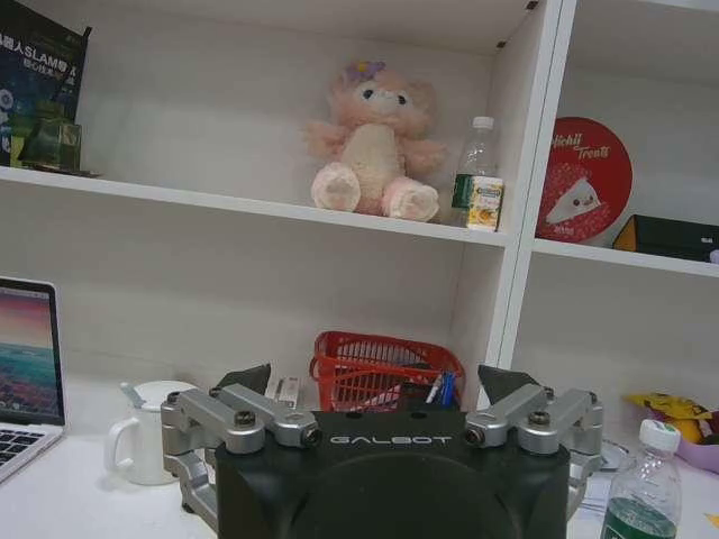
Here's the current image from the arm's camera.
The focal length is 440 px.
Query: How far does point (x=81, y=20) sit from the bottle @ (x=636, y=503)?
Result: 112.4 cm
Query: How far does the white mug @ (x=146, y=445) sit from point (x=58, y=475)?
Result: 10.9 cm
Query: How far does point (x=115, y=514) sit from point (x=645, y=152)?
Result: 101.8 cm
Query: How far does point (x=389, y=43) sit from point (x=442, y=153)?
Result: 25.6 cm
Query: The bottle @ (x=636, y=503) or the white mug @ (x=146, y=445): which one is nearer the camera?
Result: the bottle
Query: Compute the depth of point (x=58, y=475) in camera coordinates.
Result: 50.5 cm
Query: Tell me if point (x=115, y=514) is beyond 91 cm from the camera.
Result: no
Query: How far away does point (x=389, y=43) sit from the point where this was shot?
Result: 81.2 cm
